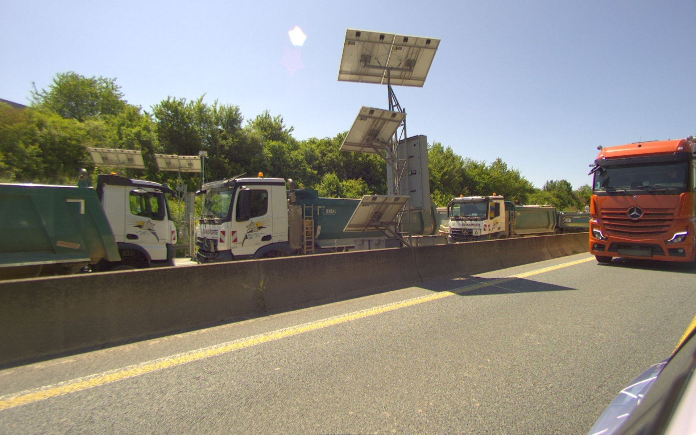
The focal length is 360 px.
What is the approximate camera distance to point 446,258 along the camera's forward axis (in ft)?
30.0

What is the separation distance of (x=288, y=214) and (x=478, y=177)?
5734cm

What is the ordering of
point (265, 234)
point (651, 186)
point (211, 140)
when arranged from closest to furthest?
1. point (265, 234)
2. point (651, 186)
3. point (211, 140)

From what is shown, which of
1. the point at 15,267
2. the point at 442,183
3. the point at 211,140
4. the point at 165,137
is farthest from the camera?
the point at 442,183

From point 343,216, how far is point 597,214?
26.3ft

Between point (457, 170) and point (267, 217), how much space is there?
5669cm

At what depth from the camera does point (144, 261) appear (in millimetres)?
11026

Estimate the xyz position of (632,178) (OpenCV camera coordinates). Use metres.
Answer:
(9.82, -1.14, 12.24)

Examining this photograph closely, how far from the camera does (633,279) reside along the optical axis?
8393 millimetres

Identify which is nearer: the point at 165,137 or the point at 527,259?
the point at 527,259

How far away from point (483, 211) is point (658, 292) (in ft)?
35.7

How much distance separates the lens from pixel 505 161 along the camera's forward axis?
67.4 m

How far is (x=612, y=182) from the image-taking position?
40.2 ft

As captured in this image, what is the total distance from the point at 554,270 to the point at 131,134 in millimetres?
33494

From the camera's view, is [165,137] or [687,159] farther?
[165,137]

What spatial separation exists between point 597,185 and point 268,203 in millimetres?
10400

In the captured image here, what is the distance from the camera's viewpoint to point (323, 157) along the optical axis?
42110 mm

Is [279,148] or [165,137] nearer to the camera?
[165,137]

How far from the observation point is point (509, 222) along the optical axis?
18.7 meters

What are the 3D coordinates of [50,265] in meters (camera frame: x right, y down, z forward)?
(-6.06, 1.05, 7.46)

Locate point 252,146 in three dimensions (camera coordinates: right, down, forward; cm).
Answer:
(-989, -700, 3898)

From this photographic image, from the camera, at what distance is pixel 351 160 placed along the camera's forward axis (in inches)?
1661

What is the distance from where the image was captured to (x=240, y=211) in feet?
30.3
